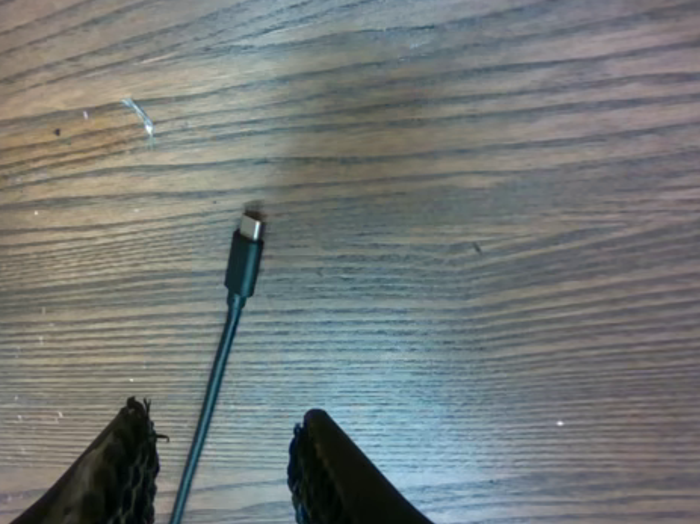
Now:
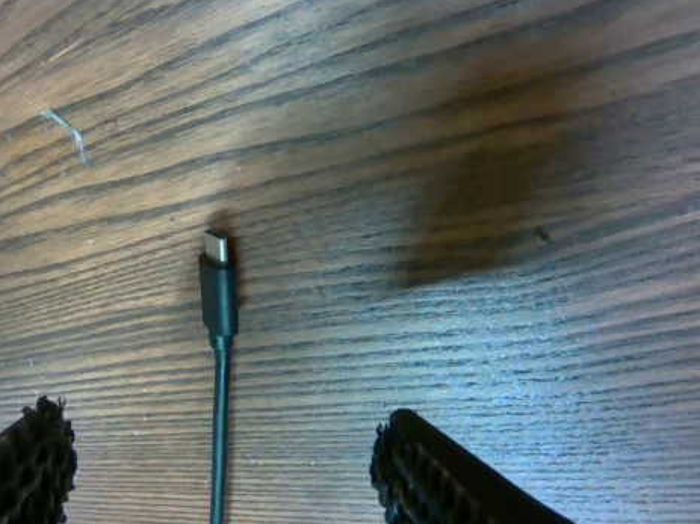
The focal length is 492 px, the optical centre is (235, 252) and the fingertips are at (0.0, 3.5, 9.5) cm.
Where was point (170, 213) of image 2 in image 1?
[214, 197]
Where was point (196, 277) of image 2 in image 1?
[223, 249]
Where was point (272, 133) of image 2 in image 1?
[310, 151]
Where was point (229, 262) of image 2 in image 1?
[258, 239]
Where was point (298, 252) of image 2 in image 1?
[309, 240]
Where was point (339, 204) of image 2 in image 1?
[346, 209]
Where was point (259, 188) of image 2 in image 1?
[290, 188]
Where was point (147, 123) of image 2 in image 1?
[213, 125]
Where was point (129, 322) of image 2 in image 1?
[153, 281]
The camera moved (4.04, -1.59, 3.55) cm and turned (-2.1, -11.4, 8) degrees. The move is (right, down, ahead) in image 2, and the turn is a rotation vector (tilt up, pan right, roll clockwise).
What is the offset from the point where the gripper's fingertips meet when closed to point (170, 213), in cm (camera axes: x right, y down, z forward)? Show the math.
In image 1: (214, 197)
Lens distortion: small
Without the rotation = (214, 197) rotated by (2.1, 11.4, -8) degrees = (303, 175)
Shift in x = 303 − 170 = 133 px
Pixels from centre = 303 − 235 = 68 px
Depth = (focal length × move right − pixels from centre × move ahead) / shift = (492 × 4.04 − 68 × 3.55) / 133 = (1987.68 − 241.4) / 133 = 1746.28 / 133 = 13.1 cm
Right of the camera = (x − centre x) × depth / focal length = (170 − 235) × 13.1 / 492 = -1.7 cm
Down from the camera = (y − centre y) × depth / focal length = (213 − 252) × 13.1 / 492 = -1.0 cm
Offset = (right, down, depth) − fingertips = (-1.7, -1.0, 13.1) − (0.0, 3.5, 9.5) = (-1.7, -4.5, 3.6) cm
Would the fingertips close on that exact spot? no
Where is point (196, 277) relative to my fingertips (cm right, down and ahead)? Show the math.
In image 1: (223, 249)
Lens distortion: small
Without the rotation = (223, 249) rotated by (2.1, 11.4, -8) degrees = (320, 226)
Shift in x = 320 − 196 = 124 px
Pixels from centre = 320 − 235 = 85 px
Depth = (focal length × move right − pixels from centre × move ahead) / shift = (492 × 4.04 − 85 × 3.55) / 124 = (1987.68 − 301.75) / 124 = 1685.93 / 124 = 13.6 cm
Right of the camera = (x − centre x) × depth / focal length = (196 − 235) × 13.6 / 492 = -1.1 cm
Down from the camera = (y − centre y) × depth / focal length = (277 − 252) × 13.6 / 492 = 0.7 cm
Offset = (right, down, depth) − fingertips = (-1.1, 0.7, 13.6) − (0.0, 3.5, 9.5) = (-1.1, -2.8, 4.1) cm
Would the fingertips close on that exact spot? no
